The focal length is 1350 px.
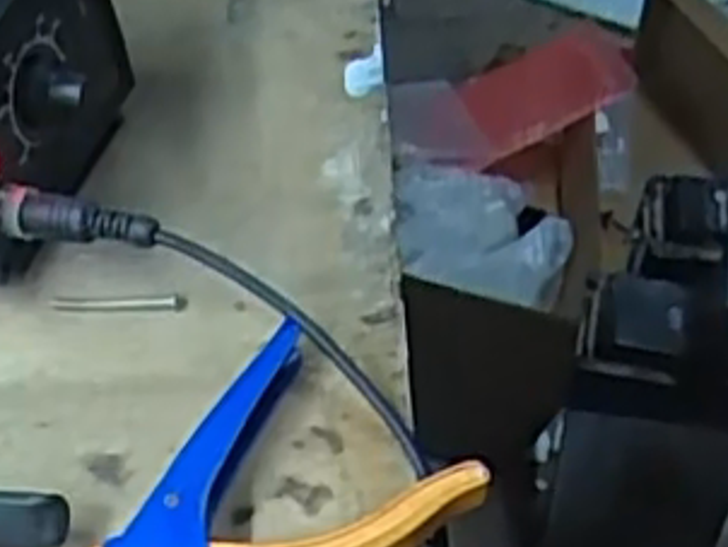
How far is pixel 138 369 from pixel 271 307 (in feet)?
0.173

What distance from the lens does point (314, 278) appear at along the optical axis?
487 mm

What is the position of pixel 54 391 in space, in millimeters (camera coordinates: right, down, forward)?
(-106, 40, 455)

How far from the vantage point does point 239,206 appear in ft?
1.657

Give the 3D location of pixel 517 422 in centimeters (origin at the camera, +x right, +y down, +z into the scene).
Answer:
(14.2, 13.9, 126.4)

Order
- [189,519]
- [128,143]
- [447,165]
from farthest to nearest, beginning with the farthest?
[447,165] → [128,143] → [189,519]

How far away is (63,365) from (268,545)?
0.371 ft

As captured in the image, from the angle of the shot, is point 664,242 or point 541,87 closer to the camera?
point 664,242

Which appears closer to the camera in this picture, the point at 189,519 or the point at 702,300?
the point at 189,519

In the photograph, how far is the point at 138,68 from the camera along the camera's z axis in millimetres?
567

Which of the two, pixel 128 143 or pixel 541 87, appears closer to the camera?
pixel 128 143

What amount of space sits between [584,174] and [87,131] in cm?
89.5

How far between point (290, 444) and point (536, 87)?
956mm

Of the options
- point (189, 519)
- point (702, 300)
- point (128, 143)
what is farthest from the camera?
point (702, 300)

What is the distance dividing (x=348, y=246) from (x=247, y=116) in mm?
77

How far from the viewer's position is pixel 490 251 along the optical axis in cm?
125.3

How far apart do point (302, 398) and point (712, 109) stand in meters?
1.370

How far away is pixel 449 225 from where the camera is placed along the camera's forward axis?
125.5 centimetres

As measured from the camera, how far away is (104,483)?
43.2cm

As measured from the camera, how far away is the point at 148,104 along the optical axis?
54.9 cm

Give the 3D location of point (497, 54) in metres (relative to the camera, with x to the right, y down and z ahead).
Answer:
(0.163, -0.268, 1.688)

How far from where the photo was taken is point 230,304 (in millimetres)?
478

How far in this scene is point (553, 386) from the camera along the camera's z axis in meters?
1.233
